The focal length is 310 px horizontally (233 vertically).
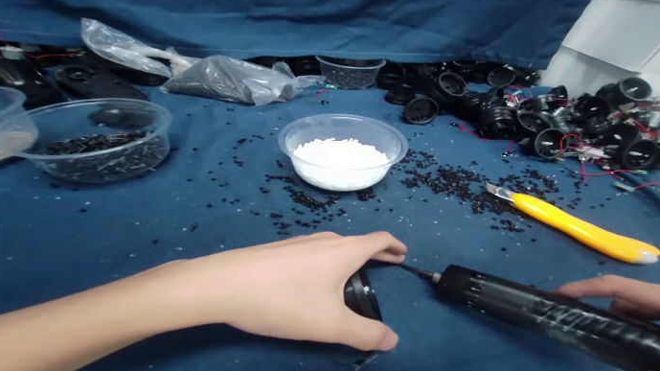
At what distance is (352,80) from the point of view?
59.5cm

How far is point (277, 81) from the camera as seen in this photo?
465 millimetres

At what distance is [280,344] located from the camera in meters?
0.226

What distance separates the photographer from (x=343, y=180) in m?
0.326

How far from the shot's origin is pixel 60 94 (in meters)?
0.457

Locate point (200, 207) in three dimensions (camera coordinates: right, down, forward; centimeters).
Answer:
(-12.6, 2.8, 32.4)

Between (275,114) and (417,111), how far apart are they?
23.0cm

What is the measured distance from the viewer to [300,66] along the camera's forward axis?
58.8 centimetres

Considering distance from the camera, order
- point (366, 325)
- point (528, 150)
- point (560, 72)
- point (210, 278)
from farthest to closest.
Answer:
point (560, 72)
point (528, 150)
point (366, 325)
point (210, 278)

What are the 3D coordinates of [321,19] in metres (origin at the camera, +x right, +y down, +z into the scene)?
(-0.017, -0.410, 0.540)

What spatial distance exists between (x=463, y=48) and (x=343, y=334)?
0.679m

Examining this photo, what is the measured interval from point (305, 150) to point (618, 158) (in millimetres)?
453

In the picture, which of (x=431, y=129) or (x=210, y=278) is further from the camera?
(x=431, y=129)

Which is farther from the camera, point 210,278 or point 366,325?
point 366,325

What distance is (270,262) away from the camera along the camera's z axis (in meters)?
0.175

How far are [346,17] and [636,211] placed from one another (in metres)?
0.609

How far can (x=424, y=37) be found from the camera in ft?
1.830

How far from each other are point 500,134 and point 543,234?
0.234 m

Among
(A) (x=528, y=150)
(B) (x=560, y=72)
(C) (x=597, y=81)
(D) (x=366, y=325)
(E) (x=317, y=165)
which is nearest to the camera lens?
(D) (x=366, y=325)

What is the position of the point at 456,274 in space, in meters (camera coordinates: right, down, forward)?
(0.098, 0.091, 0.236)

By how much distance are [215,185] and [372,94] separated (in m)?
0.375

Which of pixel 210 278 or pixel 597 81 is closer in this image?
pixel 210 278

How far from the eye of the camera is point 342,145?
0.385m
